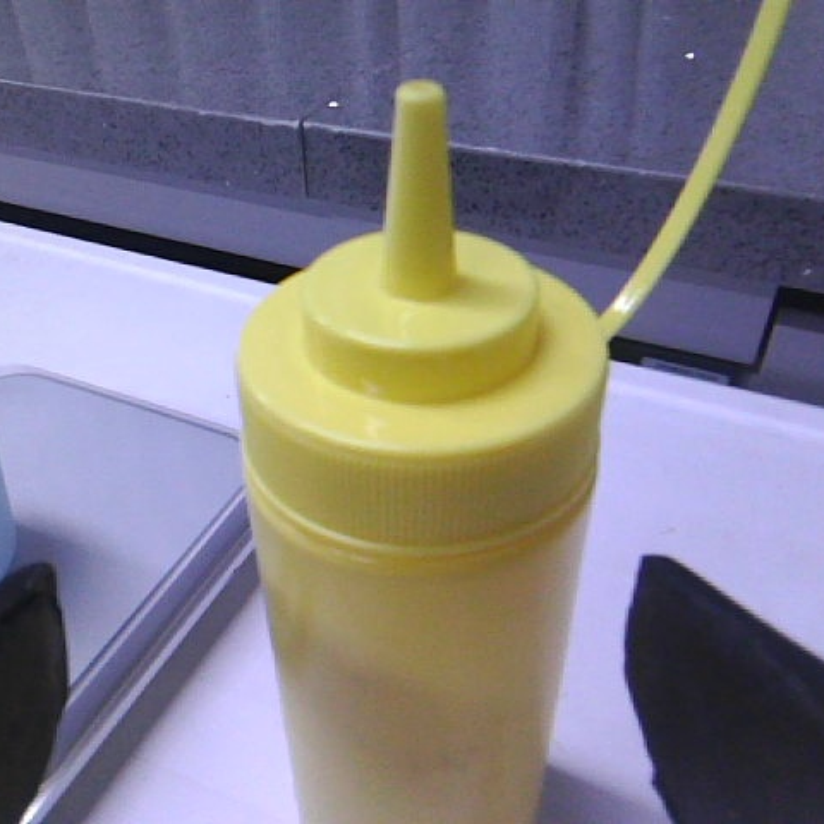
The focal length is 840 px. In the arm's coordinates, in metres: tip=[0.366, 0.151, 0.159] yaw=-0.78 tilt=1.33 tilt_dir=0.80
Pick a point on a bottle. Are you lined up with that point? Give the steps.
Bottle: at (419, 517)
Spot straight below the gripper: below the image
Gap right in the image ≈ 0.009 m
Gap up in the image ≈ 0.018 m
Image right, in the arm's axes = (cos(yaw), sin(yaw)) = (cos(-0.78), sin(-0.78)) = (0.711, -0.703)
Image up, in the arm's axes = (-sin(yaw), cos(yaw)) = (0.703, 0.711)
Move = gap right * image right + gap up * image up = 0.009 * (0.711, -0.703) + 0.018 * (0.703, 0.711) = (0.019, 0.006) m
Target = tip + move = (0.366, 0.151) + (0.019, 0.006) = (0.385, 0.157) m
Length of the move = sqrt(0.019^2 + 0.006^2) = 0.01992 m
Lined up (within 0.02 m)? 0.01992 < 0.02, so yes
